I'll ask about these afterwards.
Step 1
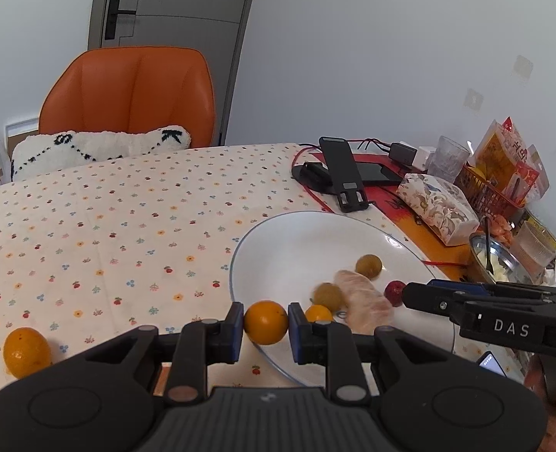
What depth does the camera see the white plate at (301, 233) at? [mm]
about 288 millimeters
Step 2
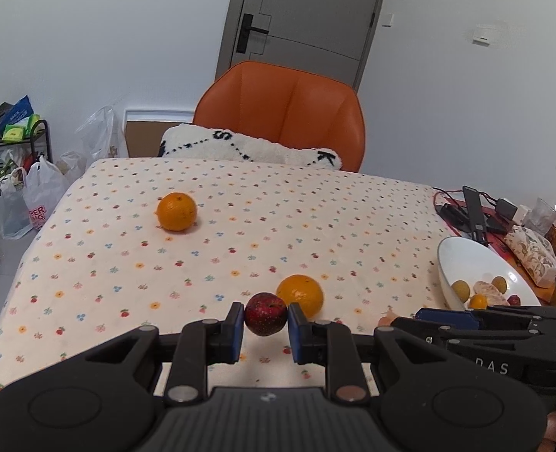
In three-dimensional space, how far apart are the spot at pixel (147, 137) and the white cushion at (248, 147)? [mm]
about 982 millimeters
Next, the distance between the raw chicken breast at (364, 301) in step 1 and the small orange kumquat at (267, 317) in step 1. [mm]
about 117 millimeters
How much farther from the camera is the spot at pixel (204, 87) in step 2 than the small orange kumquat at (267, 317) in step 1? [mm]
1304 millimeters
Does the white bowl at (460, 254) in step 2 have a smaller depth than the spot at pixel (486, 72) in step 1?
yes
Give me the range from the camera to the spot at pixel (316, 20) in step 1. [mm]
about 1007 millimeters
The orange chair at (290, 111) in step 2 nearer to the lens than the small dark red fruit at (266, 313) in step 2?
no
